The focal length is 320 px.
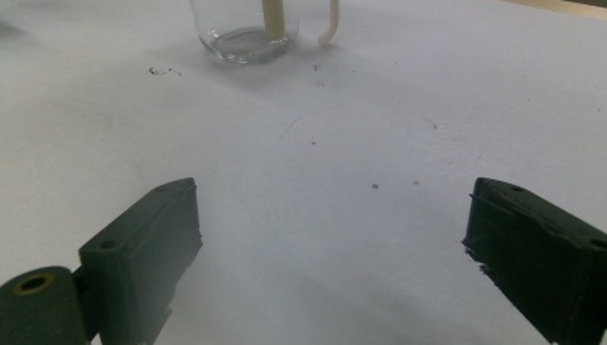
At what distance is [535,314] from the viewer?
0.231 feet

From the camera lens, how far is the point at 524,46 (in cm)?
25.9

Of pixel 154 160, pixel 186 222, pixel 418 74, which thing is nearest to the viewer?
pixel 186 222

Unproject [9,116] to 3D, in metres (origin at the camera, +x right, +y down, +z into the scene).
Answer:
(-0.201, -0.038, 0.217)

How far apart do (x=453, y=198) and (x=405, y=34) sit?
0.597 ft

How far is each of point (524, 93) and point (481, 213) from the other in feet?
0.58

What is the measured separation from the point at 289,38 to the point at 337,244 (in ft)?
0.60

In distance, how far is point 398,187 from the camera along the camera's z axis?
0.16 metres

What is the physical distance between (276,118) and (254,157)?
0.04m

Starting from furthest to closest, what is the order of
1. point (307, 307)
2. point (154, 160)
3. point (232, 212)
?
point (154, 160)
point (232, 212)
point (307, 307)

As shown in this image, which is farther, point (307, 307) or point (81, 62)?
point (81, 62)

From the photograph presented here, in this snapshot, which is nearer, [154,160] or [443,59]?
[154,160]

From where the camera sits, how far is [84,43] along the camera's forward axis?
289 millimetres

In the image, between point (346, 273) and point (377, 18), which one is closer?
point (346, 273)

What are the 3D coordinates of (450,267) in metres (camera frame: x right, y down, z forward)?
(0.062, 0.040, 0.133)

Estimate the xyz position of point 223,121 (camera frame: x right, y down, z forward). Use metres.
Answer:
(-0.051, -0.033, 0.204)

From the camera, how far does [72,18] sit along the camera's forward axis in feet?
1.08

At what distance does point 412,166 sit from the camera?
172 mm

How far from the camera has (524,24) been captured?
28.6cm

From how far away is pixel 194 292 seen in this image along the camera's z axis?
5.10 inches

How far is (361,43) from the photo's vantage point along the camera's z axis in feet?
0.88

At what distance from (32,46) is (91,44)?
53 mm

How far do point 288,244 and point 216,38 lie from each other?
178mm
